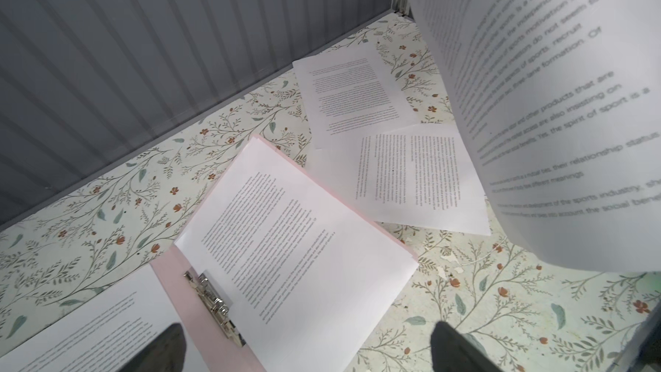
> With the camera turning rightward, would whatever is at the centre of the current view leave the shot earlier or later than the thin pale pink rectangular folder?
later
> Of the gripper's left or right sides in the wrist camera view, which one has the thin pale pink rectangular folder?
left
